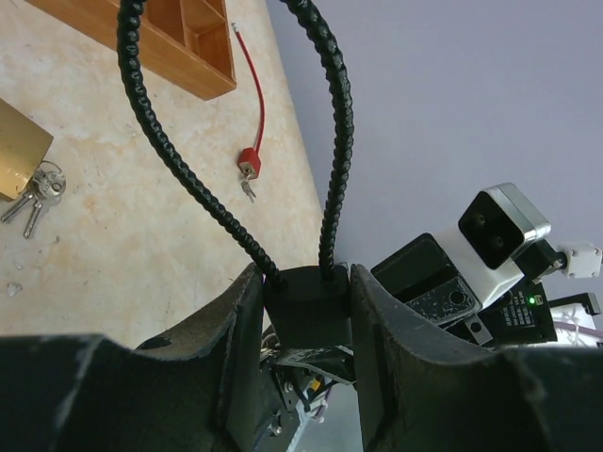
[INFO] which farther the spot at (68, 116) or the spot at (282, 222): the spot at (282, 222)
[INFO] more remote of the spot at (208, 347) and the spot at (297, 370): the spot at (297, 370)
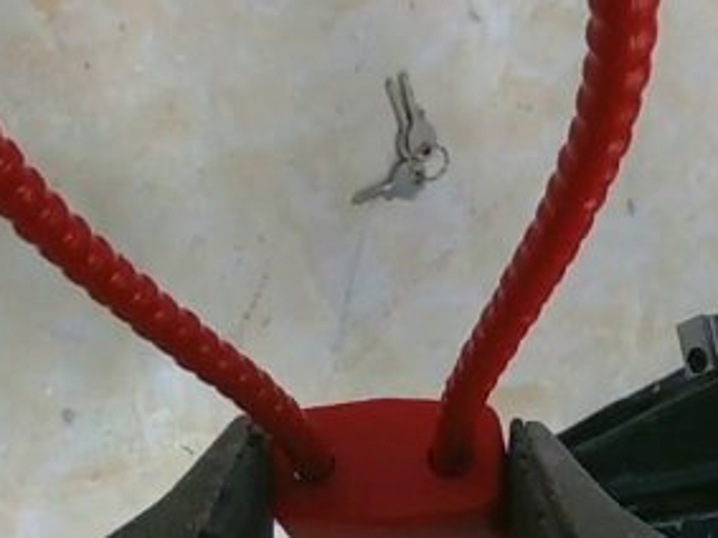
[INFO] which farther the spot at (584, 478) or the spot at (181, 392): the spot at (181, 392)
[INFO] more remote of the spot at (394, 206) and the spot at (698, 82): the spot at (698, 82)
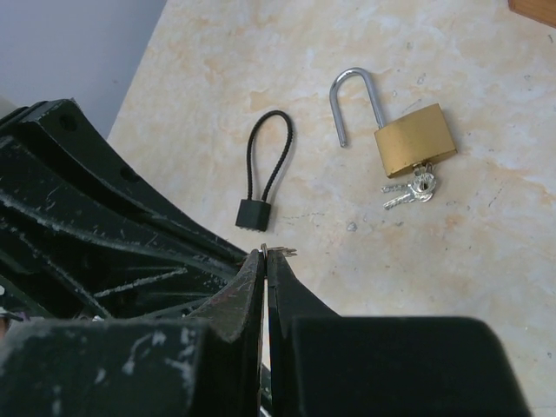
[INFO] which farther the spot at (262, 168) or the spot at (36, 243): the spot at (262, 168)
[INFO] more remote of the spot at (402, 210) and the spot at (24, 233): the spot at (402, 210)
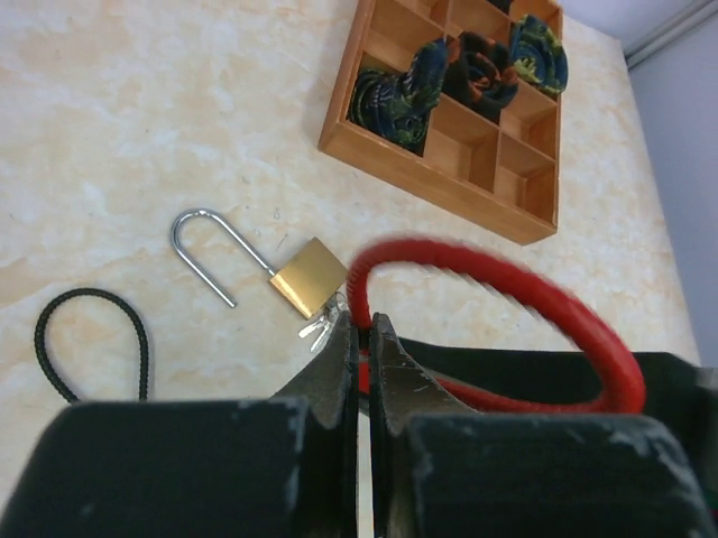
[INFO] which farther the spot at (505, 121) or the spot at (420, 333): the spot at (505, 121)
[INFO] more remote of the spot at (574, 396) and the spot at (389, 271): the spot at (389, 271)
